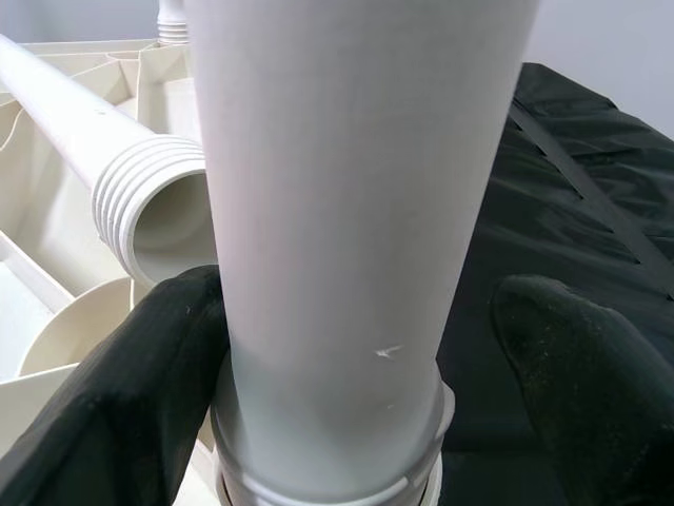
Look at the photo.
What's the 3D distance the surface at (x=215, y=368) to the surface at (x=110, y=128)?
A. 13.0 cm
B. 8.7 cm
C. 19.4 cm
A. 13.0 cm
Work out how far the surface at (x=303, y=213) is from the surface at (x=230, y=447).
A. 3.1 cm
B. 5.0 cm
B. 5.0 cm
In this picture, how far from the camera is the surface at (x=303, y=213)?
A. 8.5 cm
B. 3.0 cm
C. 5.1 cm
C. 5.1 cm
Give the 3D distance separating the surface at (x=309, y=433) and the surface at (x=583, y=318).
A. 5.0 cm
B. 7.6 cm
A. 5.0 cm
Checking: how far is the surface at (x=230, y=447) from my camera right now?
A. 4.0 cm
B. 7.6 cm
B. 7.6 cm
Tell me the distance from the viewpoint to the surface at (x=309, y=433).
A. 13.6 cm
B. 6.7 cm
B. 6.7 cm
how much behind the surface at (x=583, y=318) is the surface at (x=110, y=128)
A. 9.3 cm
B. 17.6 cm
A. 9.3 cm
